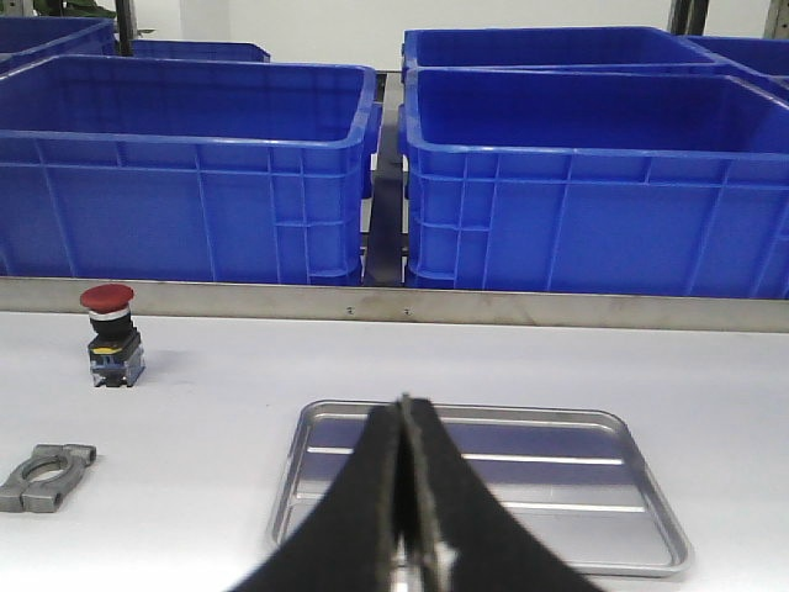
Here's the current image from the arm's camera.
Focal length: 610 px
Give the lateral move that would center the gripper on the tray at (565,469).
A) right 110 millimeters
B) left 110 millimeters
A
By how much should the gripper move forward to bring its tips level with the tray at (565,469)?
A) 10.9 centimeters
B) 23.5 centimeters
B
